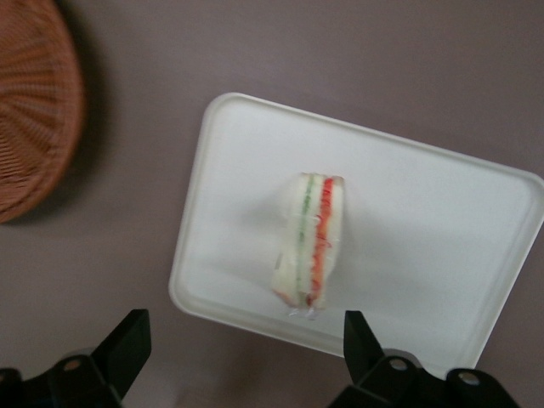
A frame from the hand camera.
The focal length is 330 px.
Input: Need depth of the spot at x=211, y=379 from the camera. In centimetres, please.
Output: 43.2 centimetres
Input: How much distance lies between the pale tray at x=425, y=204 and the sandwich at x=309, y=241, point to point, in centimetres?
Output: 14.4 centimetres
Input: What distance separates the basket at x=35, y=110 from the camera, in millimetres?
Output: 362 millimetres
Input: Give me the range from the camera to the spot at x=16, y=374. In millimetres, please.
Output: 114 millimetres
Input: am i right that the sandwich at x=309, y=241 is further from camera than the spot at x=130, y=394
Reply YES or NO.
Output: NO
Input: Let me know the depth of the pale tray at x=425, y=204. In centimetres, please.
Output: 36.0 centimetres
